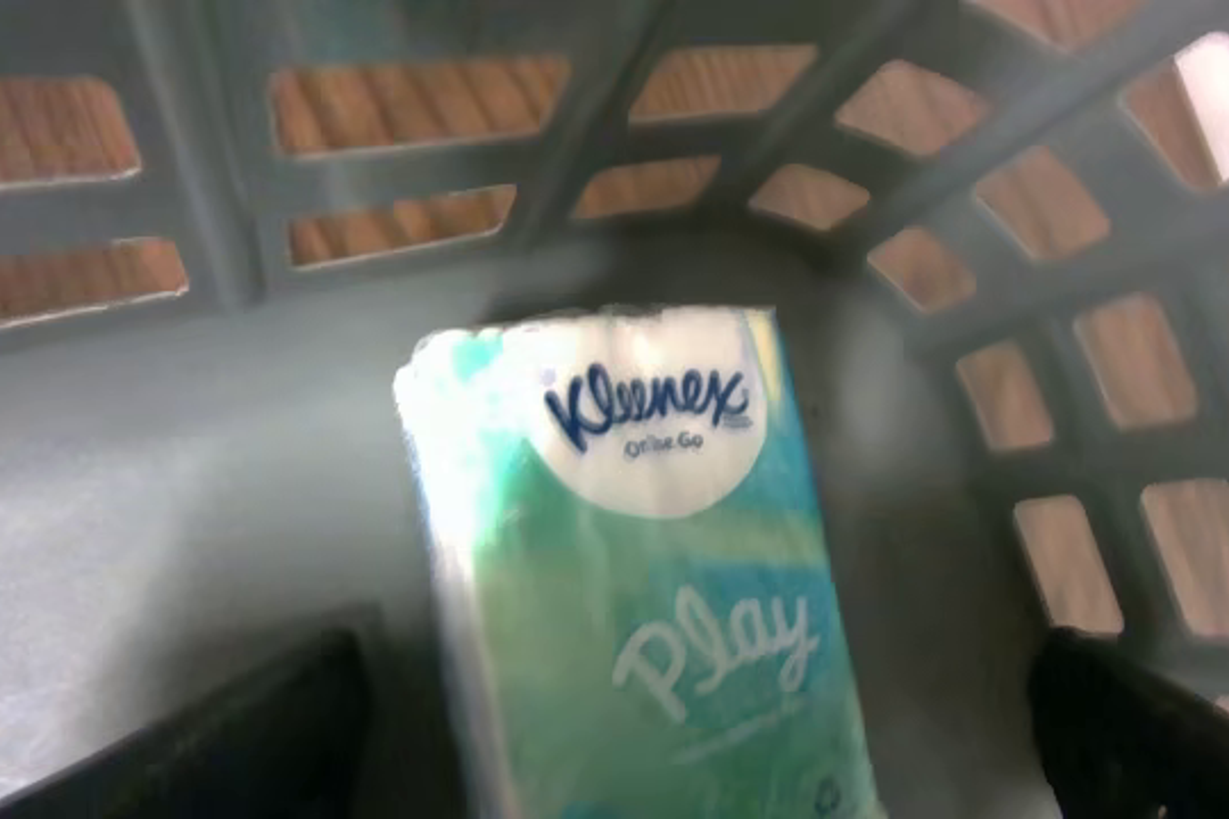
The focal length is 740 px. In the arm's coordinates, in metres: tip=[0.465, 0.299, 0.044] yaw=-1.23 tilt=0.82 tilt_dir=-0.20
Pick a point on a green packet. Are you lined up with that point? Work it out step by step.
Green packet: at (652, 667)
Where the gripper would land, going straight down: (682, 672)
Gap right in the image ~ -0.007 m
Gap up in the image ~ 0.001 m
Image right, in the arm's axes = (cos(yaw), sin(yaw)) = (cos(-1.23), sin(-1.23)) = (0.334, -0.942)
Image up, in the arm's axes = (-sin(yaw), cos(yaw)) = (0.942, 0.334)
Move = gap right * image right + gap up * image up = -0.007 * (0.334, -0.942) + 0.001 * (0.942, 0.334) = (-0.001, 0.007) m
New position = tip + move = (0.465, 0.299) + (-0.001, 0.007) = (0.464, 0.306) m
Length of the move = sqrt((-0.001)**2 + 0.007**2) = 0.007 m
Lined up (within 0.02 m)? 0.007 < 0.02, so yes
